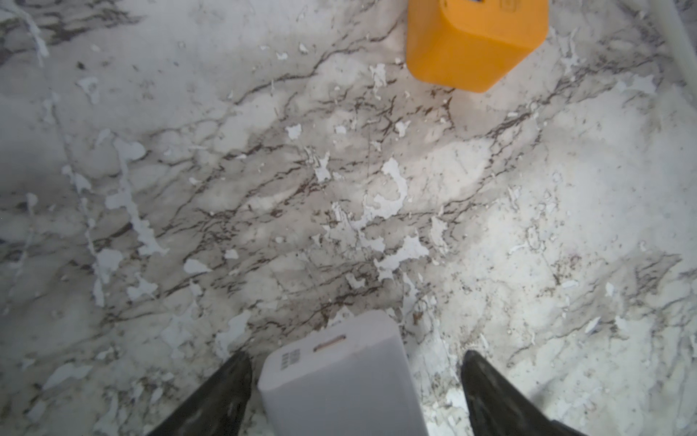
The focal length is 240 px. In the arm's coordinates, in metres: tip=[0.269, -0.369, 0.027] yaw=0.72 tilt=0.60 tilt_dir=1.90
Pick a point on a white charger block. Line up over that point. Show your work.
White charger block: pixel (339, 381)
Where the gripper would land: (352, 360)
Error right in the image: about -0.009 m
Error up in the image: about 0.001 m
Image right, in the arm's axes = (cos(yaw), sin(yaw)) = (cos(0.72), sin(0.72)) = (0.752, 0.659)
Image up, in the arm's axes = (-sin(yaw), cos(yaw)) = (-0.659, 0.752)
Move = error right * image right + error up * image up = -0.009 * (0.752, 0.659) + 0.001 * (-0.659, 0.752) = (-0.007, -0.005) m
Goal = tip + move = (0.269, -0.369) + (-0.007, -0.005) = (0.262, -0.374) m
Distance to move = sqrt((-0.007)^2 + (-0.005)^2) = 0.009 m
Lined up before the move (within 0.02 m)? 0.009 < 0.02, so yes
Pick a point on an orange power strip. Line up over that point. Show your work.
Orange power strip: pixel (475, 41)
Where the gripper would land: (352, 360)
Error right in the image: about 0.044 m
Error up in the image: about 0.115 m
Image right, in the arm's axes = (cos(yaw), sin(yaw)) = (cos(0.72), sin(0.72)) = (0.752, 0.659)
Image up, in the arm's axes = (-sin(yaw), cos(yaw)) = (-0.659, 0.752)
Move = error right * image right + error up * image up = 0.044 * (0.752, 0.659) + 0.115 * (-0.659, 0.752) = (-0.043, 0.115) m
Goal = tip + move = (0.269, -0.369) + (-0.043, 0.115) = (0.226, -0.254) m
Distance to move = sqrt((-0.043)^2 + 0.115^2) = 0.123 m
Lined up before the move (within 0.02 m)? 0.123 >= 0.02, so no
